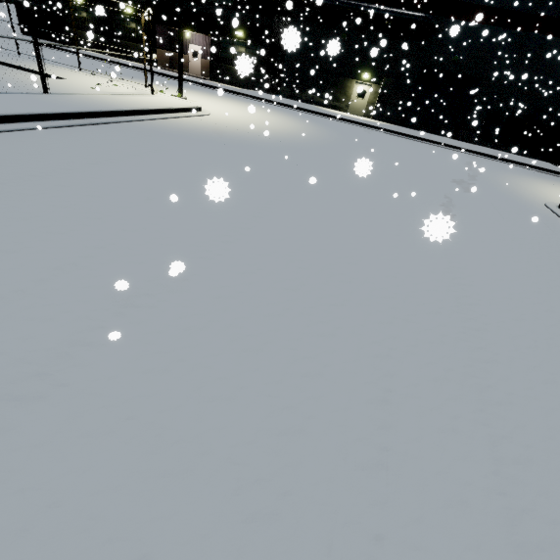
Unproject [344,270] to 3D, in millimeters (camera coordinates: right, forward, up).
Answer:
(992, 4862, 135)

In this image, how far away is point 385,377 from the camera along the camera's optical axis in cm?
316

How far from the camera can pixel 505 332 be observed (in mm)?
4270

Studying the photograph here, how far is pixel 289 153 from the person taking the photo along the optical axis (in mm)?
11349

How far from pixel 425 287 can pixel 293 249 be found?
216cm

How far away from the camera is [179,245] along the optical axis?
4.59 m

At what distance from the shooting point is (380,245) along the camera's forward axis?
597 centimetres

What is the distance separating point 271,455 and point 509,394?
272cm

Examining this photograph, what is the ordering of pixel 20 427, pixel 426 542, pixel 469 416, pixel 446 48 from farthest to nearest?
pixel 446 48, pixel 469 416, pixel 20 427, pixel 426 542

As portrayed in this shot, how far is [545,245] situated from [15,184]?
11436 millimetres

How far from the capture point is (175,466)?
2.10 meters

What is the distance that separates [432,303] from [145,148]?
797 centimetres

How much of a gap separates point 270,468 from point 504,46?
33.5 meters

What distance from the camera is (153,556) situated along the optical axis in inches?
67.0

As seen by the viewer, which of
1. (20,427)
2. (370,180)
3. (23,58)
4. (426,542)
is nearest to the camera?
(426,542)

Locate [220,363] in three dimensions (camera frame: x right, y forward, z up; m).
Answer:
(-0.56, 2.91, -0.79)

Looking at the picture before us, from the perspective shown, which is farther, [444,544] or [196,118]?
[196,118]

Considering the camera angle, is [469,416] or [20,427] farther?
[469,416]

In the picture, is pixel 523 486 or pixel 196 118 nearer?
pixel 523 486

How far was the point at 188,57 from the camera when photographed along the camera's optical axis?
3367cm

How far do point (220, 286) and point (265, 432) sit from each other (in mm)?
1986

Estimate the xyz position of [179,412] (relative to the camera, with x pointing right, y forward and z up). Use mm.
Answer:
(-792, 2430, -1051)

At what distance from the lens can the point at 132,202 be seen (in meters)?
5.50
